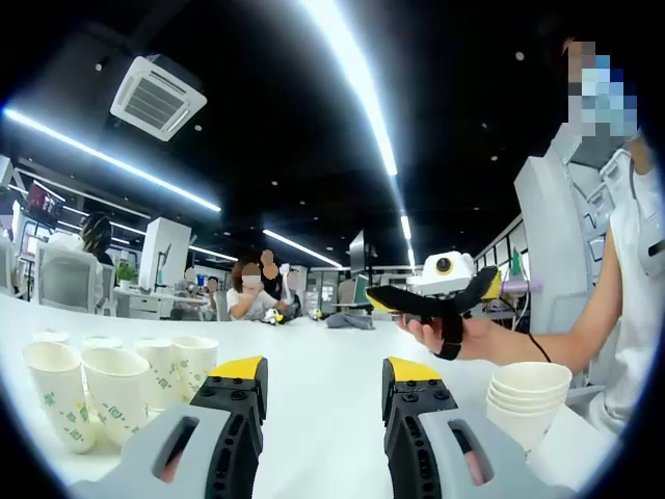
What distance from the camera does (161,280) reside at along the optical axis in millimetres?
3149

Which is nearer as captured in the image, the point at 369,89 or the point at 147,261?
the point at 369,89

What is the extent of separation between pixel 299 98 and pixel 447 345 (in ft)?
7.433

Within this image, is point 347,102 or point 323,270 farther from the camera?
point 323,270

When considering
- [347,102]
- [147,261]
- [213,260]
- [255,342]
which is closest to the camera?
[255,342]

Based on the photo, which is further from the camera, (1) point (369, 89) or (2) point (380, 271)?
(2) point (380, 271)

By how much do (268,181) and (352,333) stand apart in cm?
286.1

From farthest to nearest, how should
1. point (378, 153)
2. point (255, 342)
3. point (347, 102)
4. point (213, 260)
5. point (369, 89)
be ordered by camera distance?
point (213, 260)
point (378, 153)
point (347, 102)
point (369, 89)
point (255, 342)

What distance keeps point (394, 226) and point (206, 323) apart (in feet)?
14.359

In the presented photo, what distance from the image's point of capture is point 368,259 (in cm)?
200.1

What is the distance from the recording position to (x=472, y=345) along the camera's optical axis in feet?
0.777

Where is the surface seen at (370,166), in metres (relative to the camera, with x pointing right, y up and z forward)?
(0.559, 1.278, 2.782)

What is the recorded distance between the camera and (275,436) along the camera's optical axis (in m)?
0.179

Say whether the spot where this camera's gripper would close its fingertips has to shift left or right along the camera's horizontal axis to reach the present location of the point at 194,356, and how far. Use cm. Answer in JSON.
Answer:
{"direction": "left", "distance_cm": 16.4}

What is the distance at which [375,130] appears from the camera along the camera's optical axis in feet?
6.196

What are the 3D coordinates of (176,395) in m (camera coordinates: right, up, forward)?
(-0.187, -0.164, 0.181)

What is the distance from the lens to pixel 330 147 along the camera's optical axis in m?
2.433

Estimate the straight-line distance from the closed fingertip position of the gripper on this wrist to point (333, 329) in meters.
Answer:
1.073

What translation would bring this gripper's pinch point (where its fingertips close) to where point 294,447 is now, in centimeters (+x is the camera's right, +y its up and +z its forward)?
(-3.3, -13.9, 3.7)

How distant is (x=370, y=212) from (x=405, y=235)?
143.8cm

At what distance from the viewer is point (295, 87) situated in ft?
5.140

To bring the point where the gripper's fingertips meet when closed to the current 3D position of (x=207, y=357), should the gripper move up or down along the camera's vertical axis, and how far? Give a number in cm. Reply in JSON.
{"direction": "down", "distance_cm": 7.4}

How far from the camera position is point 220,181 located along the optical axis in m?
3.065

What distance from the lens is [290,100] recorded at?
171.8 cm

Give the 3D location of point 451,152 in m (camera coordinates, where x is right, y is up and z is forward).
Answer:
(1.550, 1.374, 2.237)

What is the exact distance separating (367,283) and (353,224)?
2826mm

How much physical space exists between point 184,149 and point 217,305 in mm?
2222
